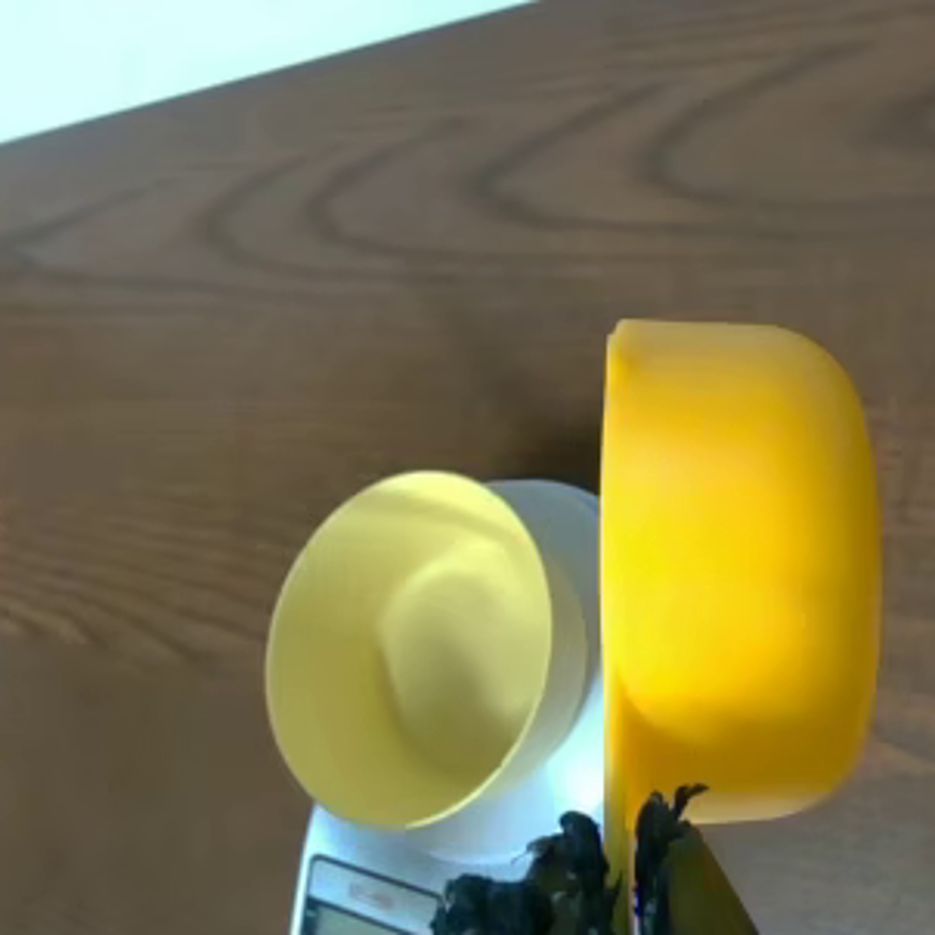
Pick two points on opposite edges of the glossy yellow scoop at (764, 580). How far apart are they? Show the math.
Physical size ≈ 2.9 cm
Endpoints: (602, 580), (877, 580)
Size in the image = 877 − 602 = 275 px
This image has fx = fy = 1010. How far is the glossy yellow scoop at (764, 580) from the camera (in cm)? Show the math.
Distance from the camera = focal length × physical size / size in the image = 1010 × 2.9 / 275 = 10.7 cm
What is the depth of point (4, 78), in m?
0.660
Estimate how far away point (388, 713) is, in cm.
37.7
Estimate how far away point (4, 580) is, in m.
0.592
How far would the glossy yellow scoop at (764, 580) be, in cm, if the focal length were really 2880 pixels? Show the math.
Distance from the camera = focal length × physical size / size in the image = 2880 × 2.9 / 275 = 30.4 cm
